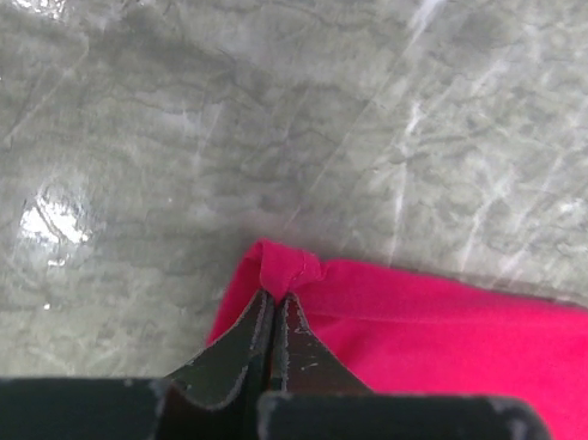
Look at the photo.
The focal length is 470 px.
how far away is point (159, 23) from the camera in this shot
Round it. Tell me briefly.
About 12 cm from the camera.
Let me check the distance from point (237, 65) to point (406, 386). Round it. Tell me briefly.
Straight line: 14 cm.
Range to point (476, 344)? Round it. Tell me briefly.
19 cm from the camera.
